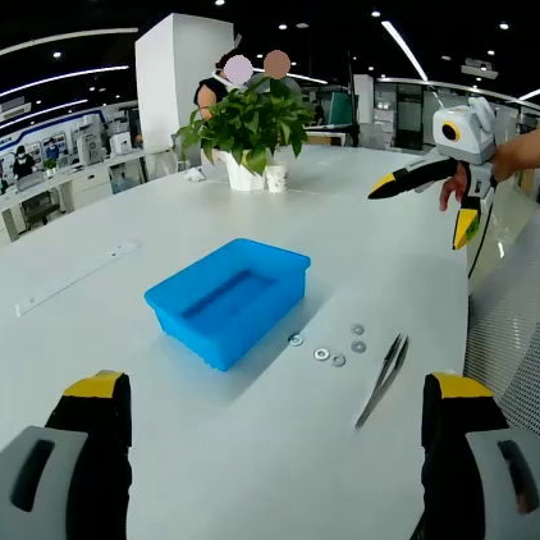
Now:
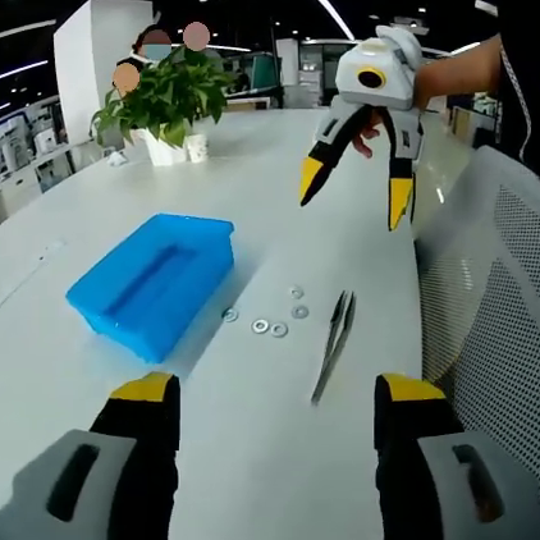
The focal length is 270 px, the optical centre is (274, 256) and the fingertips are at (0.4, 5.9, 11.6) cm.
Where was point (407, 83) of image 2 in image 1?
[479, 140]
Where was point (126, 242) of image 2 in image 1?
[207, 258]
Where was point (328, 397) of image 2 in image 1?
[371, 425]
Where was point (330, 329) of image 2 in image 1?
[383, 366]
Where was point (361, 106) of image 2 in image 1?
[445, 159]
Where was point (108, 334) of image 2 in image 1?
[177, 337]
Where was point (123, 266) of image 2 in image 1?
[202, 279]
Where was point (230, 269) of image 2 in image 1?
[301, 299]
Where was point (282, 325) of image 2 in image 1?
[340, 356]
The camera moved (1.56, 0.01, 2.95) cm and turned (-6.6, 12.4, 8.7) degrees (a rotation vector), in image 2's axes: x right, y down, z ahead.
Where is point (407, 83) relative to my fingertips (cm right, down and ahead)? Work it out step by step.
Same point in image 1: (479, 140)
Lens distortion: too large to triangulate
Depth by eye ≈ 18.4 cm
Right of the camera ≈ 11.9 cm
Down from the camera ≈ -15.5 cm
Offset = (right, down, depth) - fingertips = (11.9, -15.5, 18.4) - (0.4, 5.9, 11.6) = (11.5, -21.4, 6.8) cm
Between the fingers? no
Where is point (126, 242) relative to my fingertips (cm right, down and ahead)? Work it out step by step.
Same point in image 1: (207, 258)
Lens distortion: too large to triangulate
Depth by eye ≈ 28.0 cm
Right of the camera ≈ -17.3 cm
Down from the camera ≈ -1.6 cm
Offset = (right, down, depth) - fingertips = (-17.3, -1.6, 28.0) - (0.4, 5.9, 11.6) = (-17.7, -7.5, 16.4) cm
Between the fingers? no
